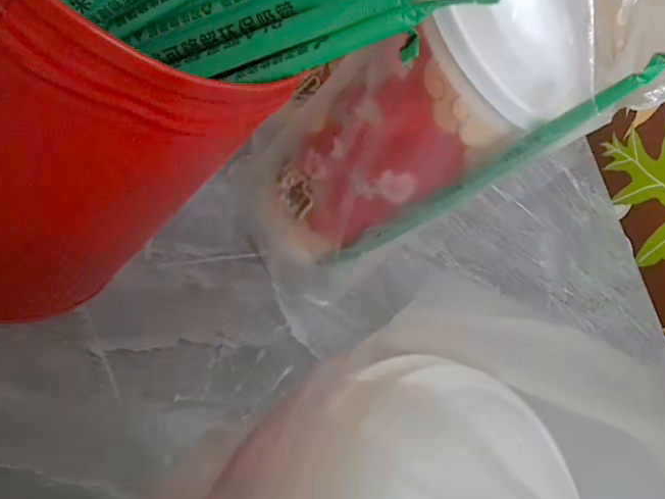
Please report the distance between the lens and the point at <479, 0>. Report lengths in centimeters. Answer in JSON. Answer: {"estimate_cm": 25}
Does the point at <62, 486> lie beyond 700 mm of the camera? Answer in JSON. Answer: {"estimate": false}
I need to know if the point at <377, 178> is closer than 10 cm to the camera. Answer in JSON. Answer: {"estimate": false}
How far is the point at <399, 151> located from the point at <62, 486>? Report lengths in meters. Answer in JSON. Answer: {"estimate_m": 0.18}
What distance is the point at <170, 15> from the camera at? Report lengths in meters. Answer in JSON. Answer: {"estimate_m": 0.26}
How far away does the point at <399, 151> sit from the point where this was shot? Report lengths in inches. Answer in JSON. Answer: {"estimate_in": 13}
